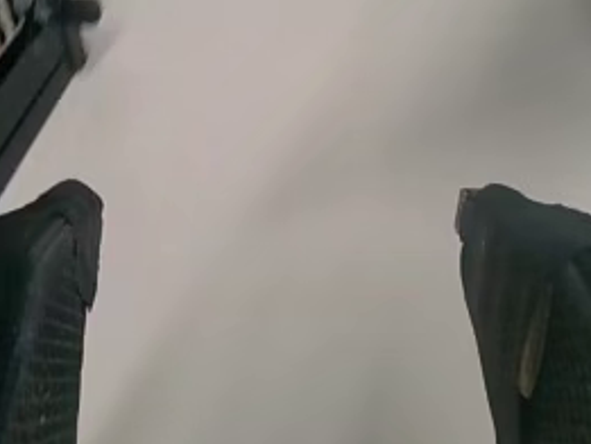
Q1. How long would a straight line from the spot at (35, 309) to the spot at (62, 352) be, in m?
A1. About 0.011 m

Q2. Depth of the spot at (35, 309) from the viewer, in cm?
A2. About 7.4 cm

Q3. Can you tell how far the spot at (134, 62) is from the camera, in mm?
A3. About 275 mm

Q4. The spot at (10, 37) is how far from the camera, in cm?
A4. About 23.4 cm

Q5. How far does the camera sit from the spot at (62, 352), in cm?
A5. About 8.4 cm

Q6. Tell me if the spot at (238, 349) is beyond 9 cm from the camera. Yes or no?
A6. Yes

